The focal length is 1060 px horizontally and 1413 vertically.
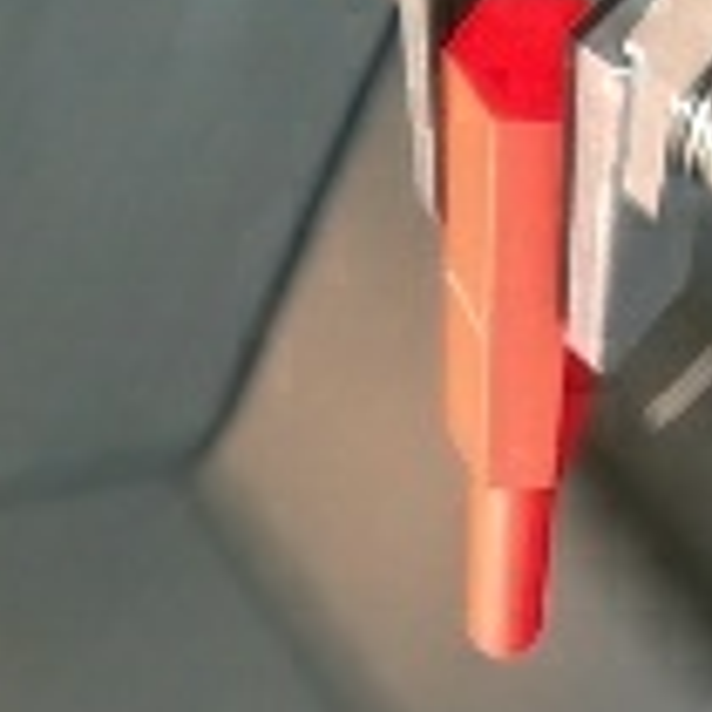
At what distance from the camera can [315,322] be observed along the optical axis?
53.5cm

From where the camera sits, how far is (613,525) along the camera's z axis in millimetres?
399

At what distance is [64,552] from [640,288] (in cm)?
47.8

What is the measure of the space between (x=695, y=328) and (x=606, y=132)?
317 mm

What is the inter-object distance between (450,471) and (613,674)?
0.10m

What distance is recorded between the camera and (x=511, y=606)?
7.50 inches

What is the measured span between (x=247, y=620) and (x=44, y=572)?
4.25 inches

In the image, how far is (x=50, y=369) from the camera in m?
0.55

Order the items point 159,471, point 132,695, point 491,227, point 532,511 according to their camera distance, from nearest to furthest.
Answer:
1. point 491,227
2. point 532,511
3. point 132,695
4. point 159,471

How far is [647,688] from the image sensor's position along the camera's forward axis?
431mm

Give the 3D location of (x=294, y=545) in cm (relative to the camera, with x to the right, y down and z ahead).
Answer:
(-3.0, 7.3, 54.7)

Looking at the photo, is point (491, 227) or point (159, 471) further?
point (159, 471)

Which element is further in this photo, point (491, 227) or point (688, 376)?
point (688, 376)

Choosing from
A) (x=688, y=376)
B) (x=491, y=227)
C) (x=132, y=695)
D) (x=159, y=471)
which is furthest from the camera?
(x=159, y=471)

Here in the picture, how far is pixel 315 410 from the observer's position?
53.7 cm

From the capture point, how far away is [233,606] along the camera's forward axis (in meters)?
0.54

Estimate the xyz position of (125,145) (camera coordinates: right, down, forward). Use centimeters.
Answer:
(-10.5, -7.3, 51.5)

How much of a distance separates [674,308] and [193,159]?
0.769ft

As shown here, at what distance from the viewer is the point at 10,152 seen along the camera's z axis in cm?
50.2

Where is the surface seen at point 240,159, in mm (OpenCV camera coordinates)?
(-53, -69, 519)

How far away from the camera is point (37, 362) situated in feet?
1.81

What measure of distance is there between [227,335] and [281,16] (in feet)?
0.41

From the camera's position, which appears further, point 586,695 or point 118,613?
point 118,613
